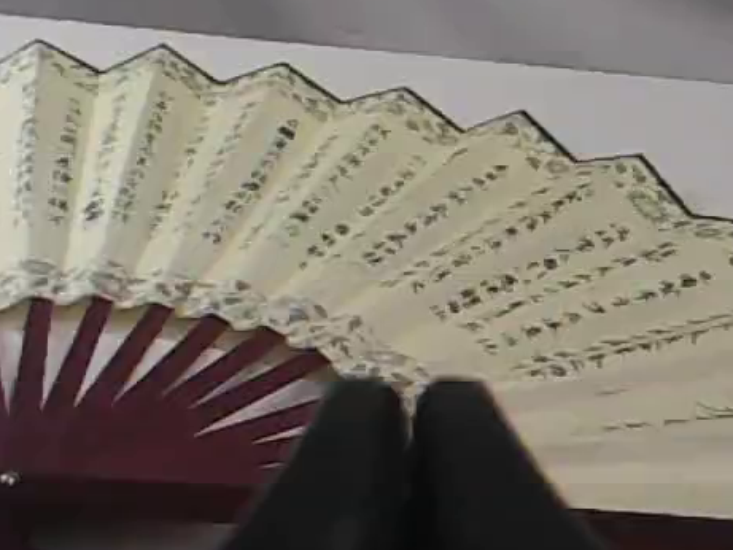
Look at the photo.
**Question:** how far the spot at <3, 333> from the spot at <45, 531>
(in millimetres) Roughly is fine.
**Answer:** 94 millimeters

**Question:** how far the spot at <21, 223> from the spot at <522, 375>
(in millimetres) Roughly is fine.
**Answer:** 193 millimeters

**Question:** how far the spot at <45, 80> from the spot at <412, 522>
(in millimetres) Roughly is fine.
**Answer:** 541 millimeters

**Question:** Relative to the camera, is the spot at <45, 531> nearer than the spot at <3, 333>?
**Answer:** yes

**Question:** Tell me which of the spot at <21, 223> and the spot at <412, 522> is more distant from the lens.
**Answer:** the spot at <21, 223>

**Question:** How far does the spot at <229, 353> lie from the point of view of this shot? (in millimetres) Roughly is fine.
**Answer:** 458 millimeters

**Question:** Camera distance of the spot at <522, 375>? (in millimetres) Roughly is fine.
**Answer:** 460 millimeters

